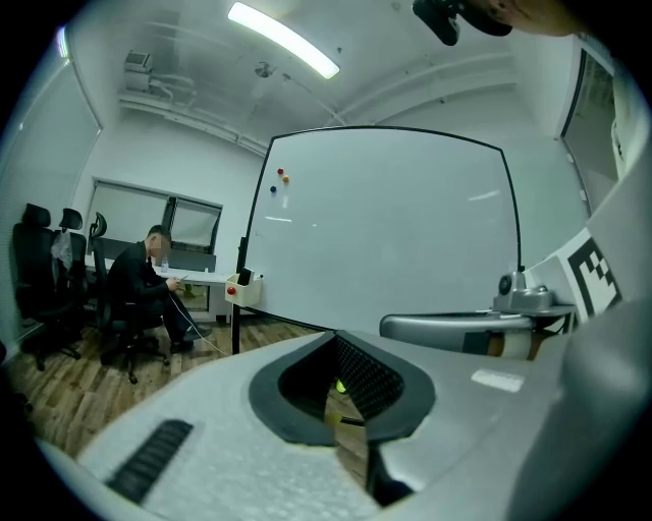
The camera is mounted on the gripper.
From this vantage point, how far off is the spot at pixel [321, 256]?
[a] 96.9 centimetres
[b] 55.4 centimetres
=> b
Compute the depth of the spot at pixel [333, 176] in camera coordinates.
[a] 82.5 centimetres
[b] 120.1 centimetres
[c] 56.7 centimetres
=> c
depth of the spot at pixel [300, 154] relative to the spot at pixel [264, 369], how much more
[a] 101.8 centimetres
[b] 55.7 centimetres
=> b
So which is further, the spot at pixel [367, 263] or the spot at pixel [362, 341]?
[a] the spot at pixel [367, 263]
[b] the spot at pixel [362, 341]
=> a
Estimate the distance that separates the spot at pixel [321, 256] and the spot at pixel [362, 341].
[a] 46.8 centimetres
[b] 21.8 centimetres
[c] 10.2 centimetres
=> a
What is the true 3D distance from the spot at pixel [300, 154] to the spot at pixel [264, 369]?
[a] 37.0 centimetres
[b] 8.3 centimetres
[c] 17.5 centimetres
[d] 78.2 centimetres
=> d
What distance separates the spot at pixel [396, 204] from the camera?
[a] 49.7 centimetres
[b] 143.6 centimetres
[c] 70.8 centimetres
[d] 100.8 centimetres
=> a
